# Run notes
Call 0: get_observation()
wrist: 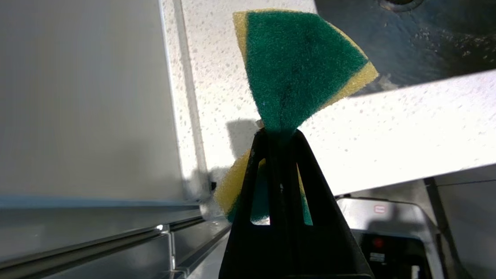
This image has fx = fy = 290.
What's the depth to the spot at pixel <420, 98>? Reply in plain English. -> In this image, the depth of the spot at pixel <420, 98> is roughly 311 millimetres.
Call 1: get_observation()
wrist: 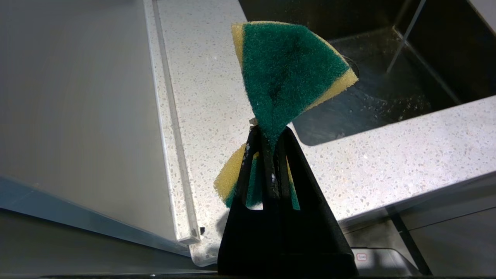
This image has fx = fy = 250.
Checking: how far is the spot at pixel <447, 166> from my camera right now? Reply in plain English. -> From where the picture was taken, the spot at pixel <447, 166> is about 319 millimetres away.
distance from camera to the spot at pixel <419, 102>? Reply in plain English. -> In camera coordinates, the spot at pixel <419, 102> has a depth of 641 millimetres.
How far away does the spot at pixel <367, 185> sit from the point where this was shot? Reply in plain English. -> The spot at pixel <367, 185> sits 309 millimetres from the camera.
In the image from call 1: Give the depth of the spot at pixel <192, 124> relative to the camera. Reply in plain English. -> The spot at pixel <192, 124> is at a depth of 364 millimetres.
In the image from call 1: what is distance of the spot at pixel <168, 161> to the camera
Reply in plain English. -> The spot at pixel <168, 161> appears at a camera distance of 291 millimetres.
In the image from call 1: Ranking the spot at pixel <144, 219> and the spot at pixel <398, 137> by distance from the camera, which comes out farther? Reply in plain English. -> As for the spot at pixel <144, 219> and the spot at pixel <398, 137>, the farther away is the spot at pixel <398, 137>.
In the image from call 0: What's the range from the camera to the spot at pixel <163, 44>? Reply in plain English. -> The depth of the spot at pixel <163, 44> is 288 millimetres.
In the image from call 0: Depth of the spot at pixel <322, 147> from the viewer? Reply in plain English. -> The spot at pixel <322, 147> lies at roughly 301 millimetres from the camera.
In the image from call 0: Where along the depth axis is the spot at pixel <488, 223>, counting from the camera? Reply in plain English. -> Relative to the camera, the spot at pixel <488, 223> sits at a depth of 789 millimetres.
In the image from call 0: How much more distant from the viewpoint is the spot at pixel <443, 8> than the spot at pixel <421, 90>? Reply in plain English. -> Depth-wise, the spot at pixel <443, 8> exceeds the spot at pixel <421, 90> by 274 millimetres.
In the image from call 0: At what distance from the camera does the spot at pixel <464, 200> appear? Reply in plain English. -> Measured from the camera, the spot at pixel <464, 200> is 862 millimetres away.
